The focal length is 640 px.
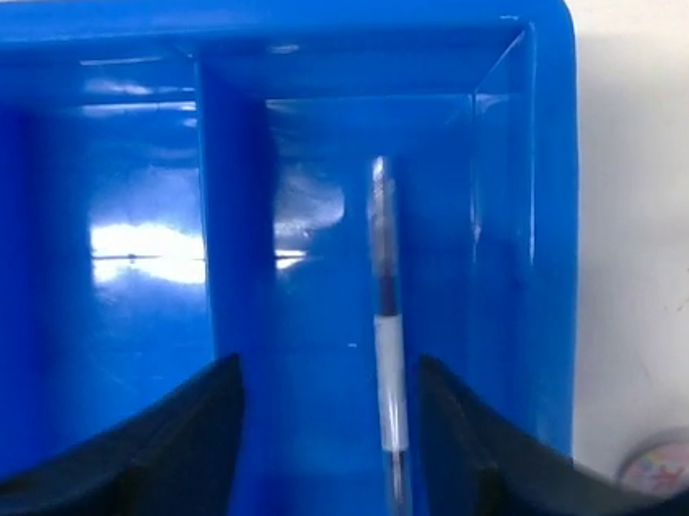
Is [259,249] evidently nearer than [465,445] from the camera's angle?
No

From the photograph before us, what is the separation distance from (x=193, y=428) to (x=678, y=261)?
191 mm

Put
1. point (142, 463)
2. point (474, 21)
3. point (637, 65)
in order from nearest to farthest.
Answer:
1. point (142, 463)
2. point (474, 21)
3. point (637, 65)

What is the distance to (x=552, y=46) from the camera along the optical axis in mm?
145

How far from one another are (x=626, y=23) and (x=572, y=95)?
9.8 centimetres

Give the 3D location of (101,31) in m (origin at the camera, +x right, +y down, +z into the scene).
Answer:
(-0.057, -0.053, 0.152)

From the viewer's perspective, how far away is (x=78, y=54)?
0.166 metres

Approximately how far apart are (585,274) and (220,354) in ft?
0.433

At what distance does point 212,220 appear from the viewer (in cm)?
18.0

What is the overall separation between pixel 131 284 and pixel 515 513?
7.78 inches

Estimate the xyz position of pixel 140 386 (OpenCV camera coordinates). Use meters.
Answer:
(-0.076, 0.048, 0.237)

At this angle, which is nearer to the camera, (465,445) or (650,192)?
(465,445)

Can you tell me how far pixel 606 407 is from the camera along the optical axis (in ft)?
0.756

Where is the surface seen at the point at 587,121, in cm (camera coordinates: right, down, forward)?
(8.5, -4.8, 22.5)

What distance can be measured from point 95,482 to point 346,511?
0.177 metres

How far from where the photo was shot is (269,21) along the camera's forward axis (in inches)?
5.87

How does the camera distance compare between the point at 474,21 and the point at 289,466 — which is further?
the point at 289,466

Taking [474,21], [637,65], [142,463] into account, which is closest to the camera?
[142,463]

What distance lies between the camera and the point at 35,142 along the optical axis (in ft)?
0.764

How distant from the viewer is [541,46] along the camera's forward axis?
0.145 metres

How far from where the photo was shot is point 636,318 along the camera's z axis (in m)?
0.228

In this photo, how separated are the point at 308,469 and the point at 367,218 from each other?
95 millimetres

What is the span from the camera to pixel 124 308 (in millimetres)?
235
